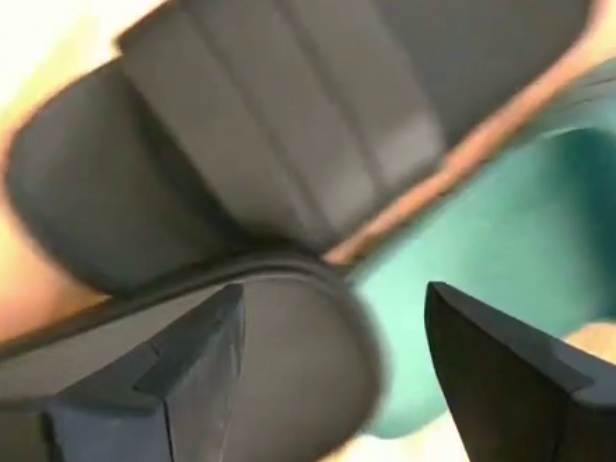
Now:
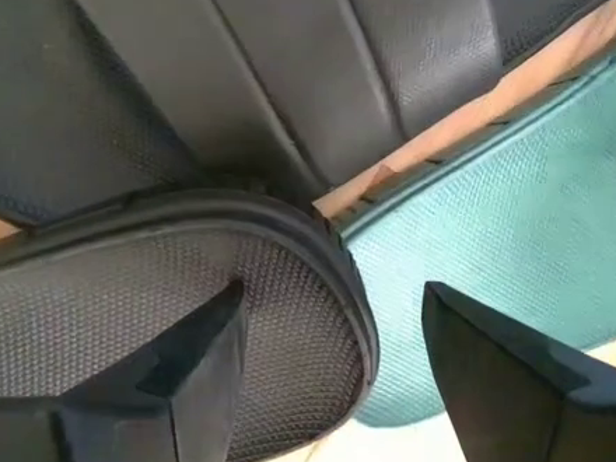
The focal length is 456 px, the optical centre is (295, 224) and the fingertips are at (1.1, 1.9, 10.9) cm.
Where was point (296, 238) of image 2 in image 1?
[318, 281]
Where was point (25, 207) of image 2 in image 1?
[119, 275]
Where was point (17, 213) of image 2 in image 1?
[114, 283]
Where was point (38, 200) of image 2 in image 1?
[129, 268]
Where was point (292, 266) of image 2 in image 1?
[316, 301]
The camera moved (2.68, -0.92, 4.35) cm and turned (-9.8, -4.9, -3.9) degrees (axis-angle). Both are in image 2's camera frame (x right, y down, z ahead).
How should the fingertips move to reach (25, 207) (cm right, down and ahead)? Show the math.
Match in image 1: (119, 275)
Lens distortion: small
With the camera's turn undone = (119, 275) rotated by (9.8, 4.9, 3.9) degrees = (163, 186)
Parallax in x = 163 - 25 = 138 px
Pixels from centre = 163 - 295 = -132 px
Depth = (focal length · move right - pixels from centre · move ahead) / parallax = (456 · 2.68 - (-132) · 4.35) / 138 = (1222.08 - (-574.2)) / 138 = 1796.28 / 138 = 13.0 cm
Right of the camera = (x - centre x) · depth / focal length = (25 - 295) · 13.0 / 456 = -7.7 cm
Down from the camera = (y - centre y) · depth / focal length = (207 - 224) · 13.0 / 456 = -0.5 cm
From the fingertips = (right, down, depth) - fingertips = (-7.7, -0.5, 13.0) - (1.1, 1.9, 10.9) = (-8.8, -2.4, 2.1) cm
Is that point where the fingertips would close? no
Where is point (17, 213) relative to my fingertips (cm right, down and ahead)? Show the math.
Match in image 1: (114, 283)
Lens distortion: small
With the camera's turn undone = (114, 283) rotated by (9.8, 4.9, 3.9) degrees = (158, 193)
Parallax in x = 158 - 17 = 141 px
Pixels from centre = 158 - 295 = -137 px
Depth = (focal length · move right - pixels from centre · move ahead) / parallax = (456 · 2.68 - (-137) · 4.35) / 141 = (1222.08 - (-595.95)) / 141 = 1818.03 / 141 = 12.9 cm
Right of the camera = (x - centre x) · depth / focal length = (17 - 295) · 12.9 / 456 = -7.9 cm
Down from the camera = (y - centre y) · depth / focal length = (213 - 224) · 12.9 / 456 = -0.3 cm
From the fingertips = (right, down, depth) - fingertips = (-7.9, -0.3, 12.9) - (1.1, 1.9, 10.9) = (-9.0, -2.2, 2.0) cm
Is that point where the fingertips would close? no
